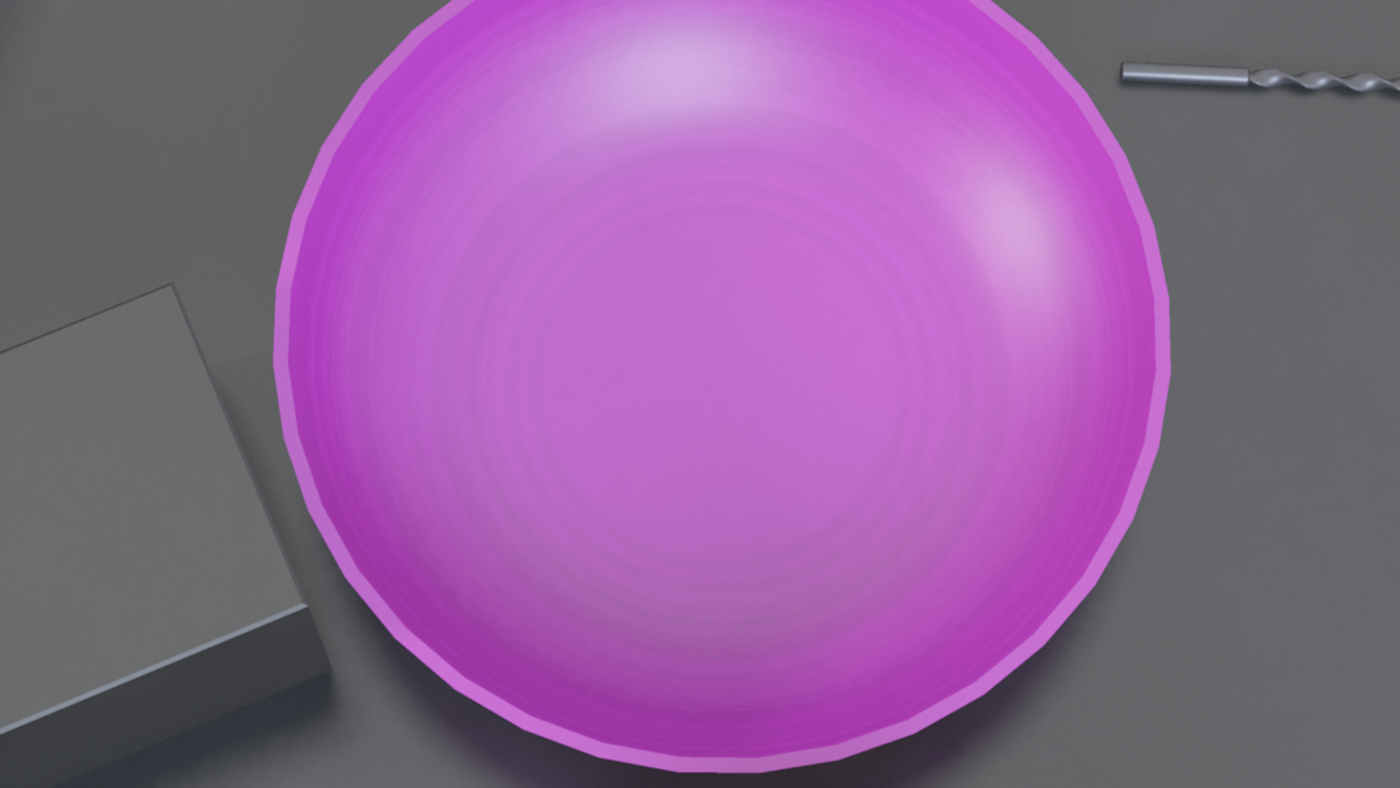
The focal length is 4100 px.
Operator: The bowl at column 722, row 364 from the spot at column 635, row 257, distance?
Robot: 3.1 cm.
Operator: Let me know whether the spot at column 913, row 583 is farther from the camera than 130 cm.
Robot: No.
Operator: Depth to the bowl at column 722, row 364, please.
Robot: 88.8 cm.
